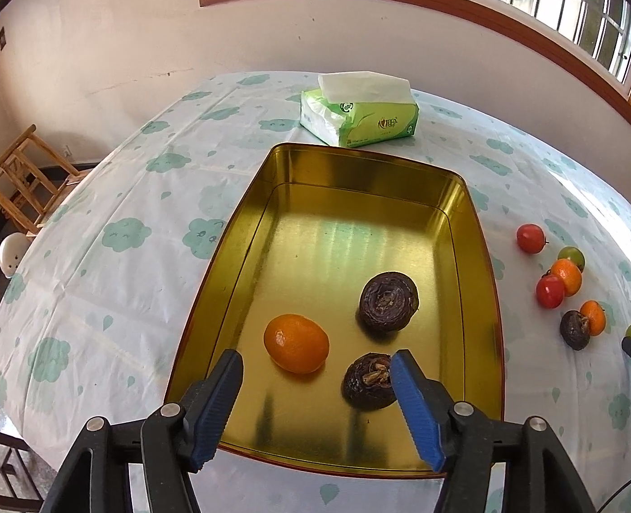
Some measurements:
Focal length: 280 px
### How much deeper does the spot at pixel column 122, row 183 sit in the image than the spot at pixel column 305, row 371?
Around 6 inches, I think.

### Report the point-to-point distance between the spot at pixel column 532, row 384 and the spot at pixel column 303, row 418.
Close to 7 inches.

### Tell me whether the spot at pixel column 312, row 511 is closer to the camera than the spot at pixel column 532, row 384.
yes

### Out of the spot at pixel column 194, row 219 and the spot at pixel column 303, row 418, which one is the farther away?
That's the spot at pixel column 194, row 219.

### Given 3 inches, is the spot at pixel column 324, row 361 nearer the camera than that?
no

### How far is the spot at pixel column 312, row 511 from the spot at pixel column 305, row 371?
That's roughly 4 inches.

